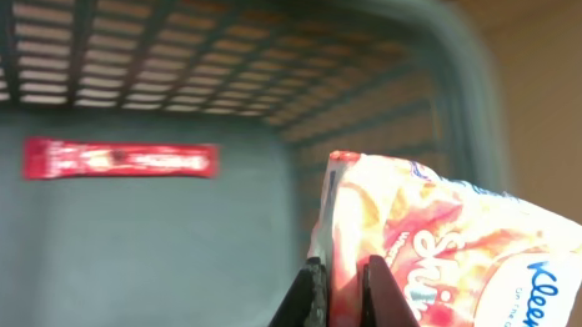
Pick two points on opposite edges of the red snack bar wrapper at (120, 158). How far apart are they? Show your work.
Physical span ≈ 3.0 cm
Endpoints: (120, 142), (120, 175)
Apparent span = 175 - 142 = 33 px
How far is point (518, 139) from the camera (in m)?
0.543
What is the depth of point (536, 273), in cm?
12.2
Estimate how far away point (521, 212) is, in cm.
12.1
